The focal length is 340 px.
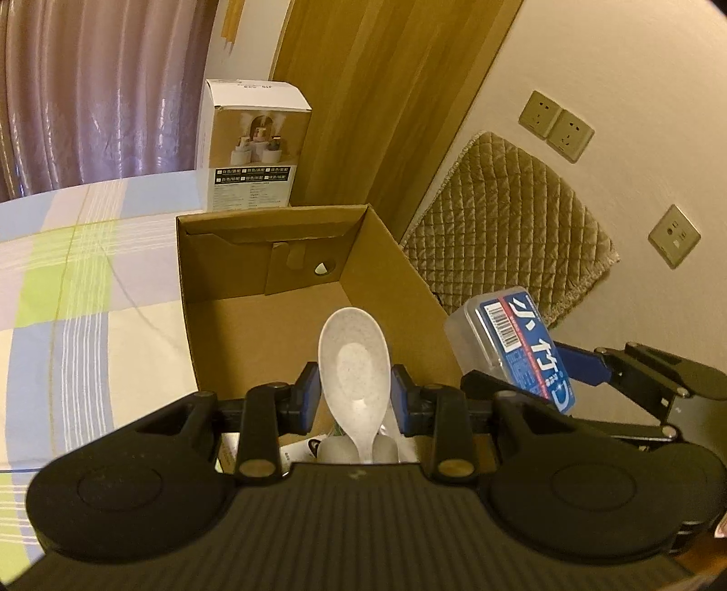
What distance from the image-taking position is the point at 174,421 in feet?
0.252

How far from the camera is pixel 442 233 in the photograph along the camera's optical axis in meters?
0.827

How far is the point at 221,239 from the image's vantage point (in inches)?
12.21

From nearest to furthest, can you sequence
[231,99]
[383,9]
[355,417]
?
[355,417] → [231,99] → [383,9]

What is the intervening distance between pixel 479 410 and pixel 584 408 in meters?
0.719

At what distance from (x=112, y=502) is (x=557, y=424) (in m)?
0.103

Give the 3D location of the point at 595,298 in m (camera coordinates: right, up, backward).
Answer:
(0.487, -0.014, -0.583)

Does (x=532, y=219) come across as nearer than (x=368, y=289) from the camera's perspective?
No

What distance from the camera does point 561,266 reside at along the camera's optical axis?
579 millimetres

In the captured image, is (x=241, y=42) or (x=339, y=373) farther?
(x=241, y=42)

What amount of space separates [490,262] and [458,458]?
720 mm

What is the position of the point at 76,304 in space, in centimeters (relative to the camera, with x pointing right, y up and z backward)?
(-34.7, -1.5, -30.5)

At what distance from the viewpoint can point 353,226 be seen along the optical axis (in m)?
0.393

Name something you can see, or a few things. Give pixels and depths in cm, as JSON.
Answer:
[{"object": "checked cloth", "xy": [68, 296], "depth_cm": 30.5}, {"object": "open cardboard box", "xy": [273, 300], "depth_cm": 41.4}]

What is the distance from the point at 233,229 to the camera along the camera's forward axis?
310 millimetres

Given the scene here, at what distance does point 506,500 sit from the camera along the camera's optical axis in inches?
1.92

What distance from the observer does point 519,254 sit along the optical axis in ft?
2.164

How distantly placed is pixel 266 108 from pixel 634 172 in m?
0.651
